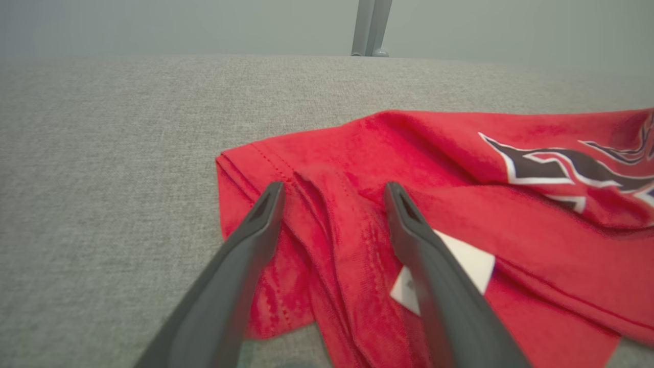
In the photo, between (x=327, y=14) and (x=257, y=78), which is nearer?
(x=257, y=78)

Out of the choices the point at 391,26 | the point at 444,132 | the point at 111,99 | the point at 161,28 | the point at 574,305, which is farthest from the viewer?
the point at 391,26

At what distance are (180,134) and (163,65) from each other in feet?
0.280

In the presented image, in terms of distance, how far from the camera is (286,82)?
0.173 meters

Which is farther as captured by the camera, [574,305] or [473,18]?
[473,18]

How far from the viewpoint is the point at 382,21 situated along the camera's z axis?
1.619ft

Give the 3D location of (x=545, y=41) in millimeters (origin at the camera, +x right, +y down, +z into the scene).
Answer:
(519, -324, 574)

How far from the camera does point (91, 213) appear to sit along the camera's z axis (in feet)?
0.317

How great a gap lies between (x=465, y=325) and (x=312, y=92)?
14.9 cm

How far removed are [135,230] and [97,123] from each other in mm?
79

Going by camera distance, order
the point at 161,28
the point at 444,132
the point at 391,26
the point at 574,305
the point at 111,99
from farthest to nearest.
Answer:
1. the point at 391,26
2. the point at 161,28
3. the point at 111,99
4. the point at 444,132
5. the point at 574,305

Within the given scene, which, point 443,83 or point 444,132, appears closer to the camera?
point 444,132

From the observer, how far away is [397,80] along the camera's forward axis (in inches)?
7.39

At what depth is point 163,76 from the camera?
164 mm

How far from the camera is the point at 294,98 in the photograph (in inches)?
6.29

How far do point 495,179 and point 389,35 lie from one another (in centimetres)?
51.1

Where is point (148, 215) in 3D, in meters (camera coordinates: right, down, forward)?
(-0.072, 0.016, 0.098)

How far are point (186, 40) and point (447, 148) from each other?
514mm

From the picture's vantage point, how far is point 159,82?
0.160m

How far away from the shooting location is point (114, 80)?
0.158 meters

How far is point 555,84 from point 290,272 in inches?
10.64

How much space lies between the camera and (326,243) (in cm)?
9.0

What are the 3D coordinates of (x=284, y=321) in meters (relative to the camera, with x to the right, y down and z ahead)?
(-0.014, 0.046, 0.077)
